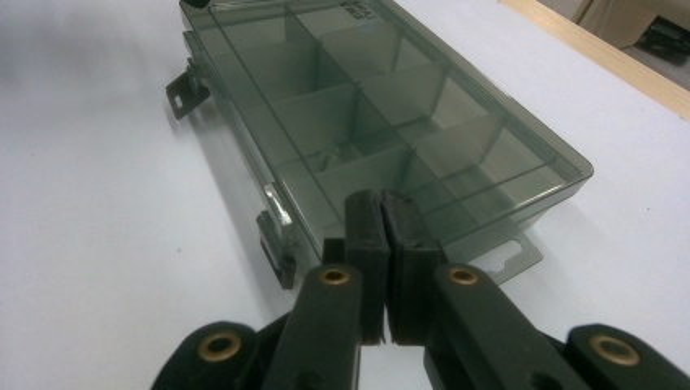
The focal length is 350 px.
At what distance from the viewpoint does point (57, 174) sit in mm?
184

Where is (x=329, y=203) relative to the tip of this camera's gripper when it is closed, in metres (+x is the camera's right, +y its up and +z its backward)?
(-0.014, 0.005, -0.024)

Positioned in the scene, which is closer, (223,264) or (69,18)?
(223,264)

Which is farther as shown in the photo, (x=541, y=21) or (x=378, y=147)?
(x=541, y=21)

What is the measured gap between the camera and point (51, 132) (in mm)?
201

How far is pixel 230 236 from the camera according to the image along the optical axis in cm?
17.2

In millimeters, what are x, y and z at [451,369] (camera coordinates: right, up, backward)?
(20, -31, -64)

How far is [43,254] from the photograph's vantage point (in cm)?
15.8

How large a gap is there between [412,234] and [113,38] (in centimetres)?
28.9

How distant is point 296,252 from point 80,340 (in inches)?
3.68

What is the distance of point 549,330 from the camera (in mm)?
159

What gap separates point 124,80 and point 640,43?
233.4 centimetres

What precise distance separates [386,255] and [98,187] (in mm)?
174

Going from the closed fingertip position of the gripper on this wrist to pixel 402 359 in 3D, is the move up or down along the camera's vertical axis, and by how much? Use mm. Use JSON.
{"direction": "down", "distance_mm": 60}

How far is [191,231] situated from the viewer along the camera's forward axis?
0.564 ft

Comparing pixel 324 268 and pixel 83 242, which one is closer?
pixel 324 268

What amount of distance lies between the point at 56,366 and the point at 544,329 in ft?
0.660

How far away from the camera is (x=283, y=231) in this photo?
0.132 meters

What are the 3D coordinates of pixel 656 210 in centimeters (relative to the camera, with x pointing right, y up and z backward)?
(18.7, -0.9, -20.9)

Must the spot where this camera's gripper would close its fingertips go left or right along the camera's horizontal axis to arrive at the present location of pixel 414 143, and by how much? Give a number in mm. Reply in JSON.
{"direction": "right", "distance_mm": 23}

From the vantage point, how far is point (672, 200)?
8.46 inches

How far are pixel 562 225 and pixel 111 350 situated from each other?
22.5cm

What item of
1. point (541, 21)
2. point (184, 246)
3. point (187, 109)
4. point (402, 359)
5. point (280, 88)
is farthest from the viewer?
point (541, 21)

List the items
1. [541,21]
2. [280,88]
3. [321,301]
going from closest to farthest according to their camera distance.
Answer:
1. [321,301]
2. [280,88]
3. [541,21]

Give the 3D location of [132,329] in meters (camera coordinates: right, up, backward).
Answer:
(-0.086, -0.054, -0.143)

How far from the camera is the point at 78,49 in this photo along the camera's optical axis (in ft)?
0.815

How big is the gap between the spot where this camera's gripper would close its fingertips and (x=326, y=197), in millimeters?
31
